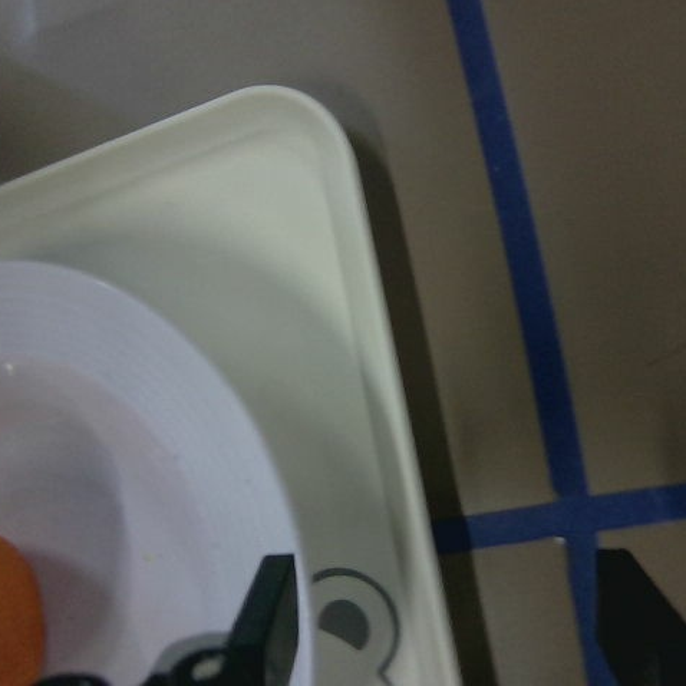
Query: Are my finger tips less than 4 inches off from the round white plate at pixel x=94, y=442? Reply YES or NO.
Result: NO.
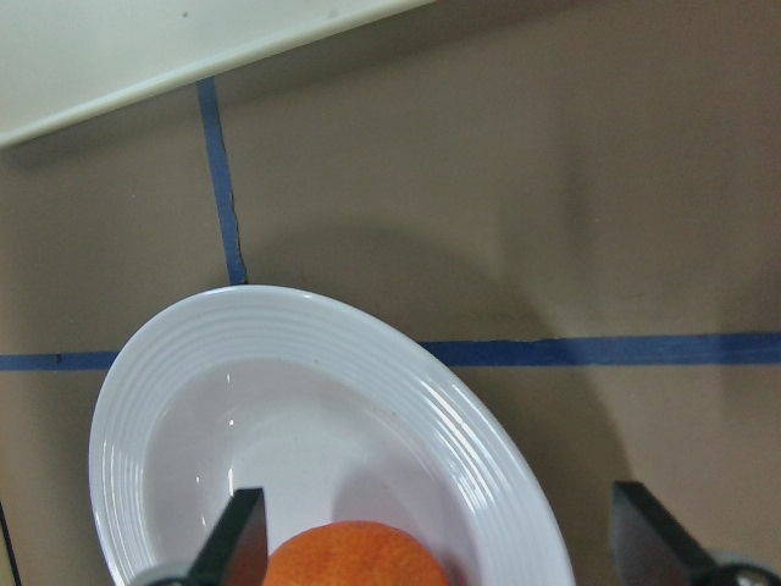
Query: Are my finger tips less than 6 inches off from the round white plate at pixel x=277, y=390? Reply YES or NO.
Result: YES.
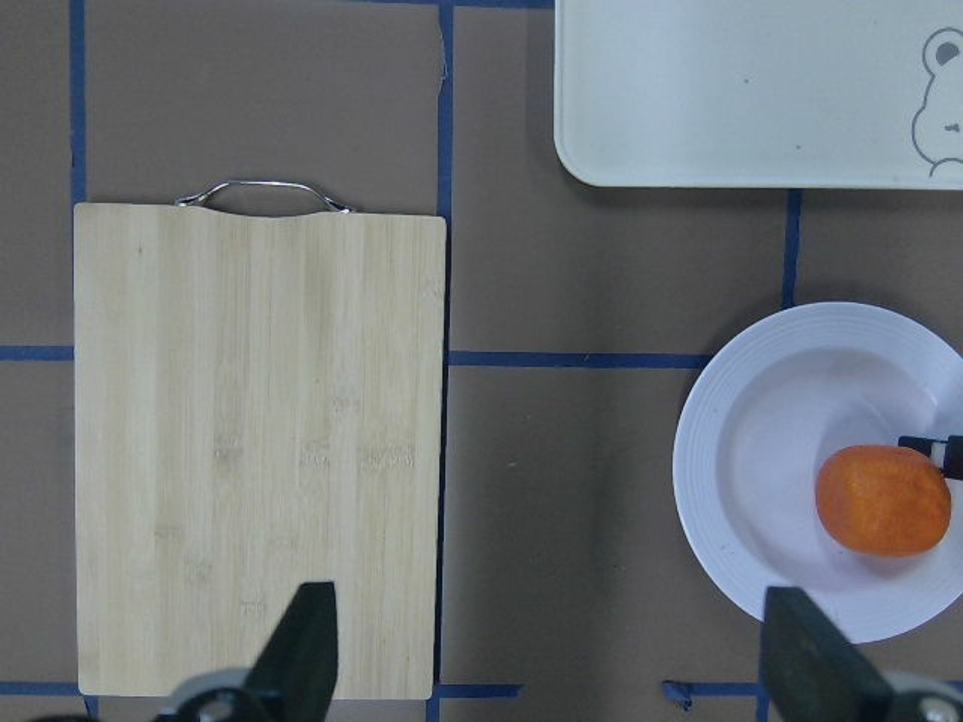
Query: Are my finger tips less than 20 inches off from the orange at pixel x=884, y=504? Reply YES or NO.
Result: YES.
